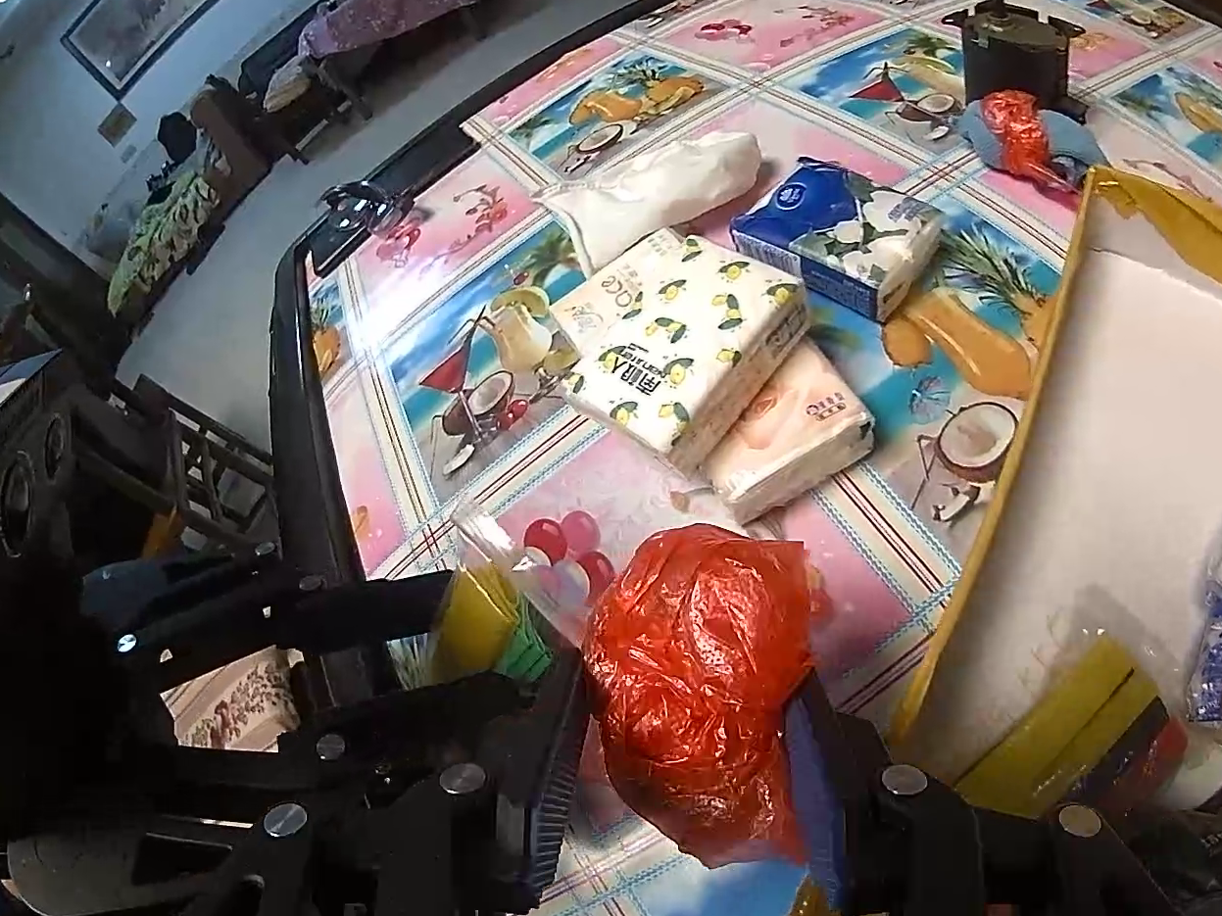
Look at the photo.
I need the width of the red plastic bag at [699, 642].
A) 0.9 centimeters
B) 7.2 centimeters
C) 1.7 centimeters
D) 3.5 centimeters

D

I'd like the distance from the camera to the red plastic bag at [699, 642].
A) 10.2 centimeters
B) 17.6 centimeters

A

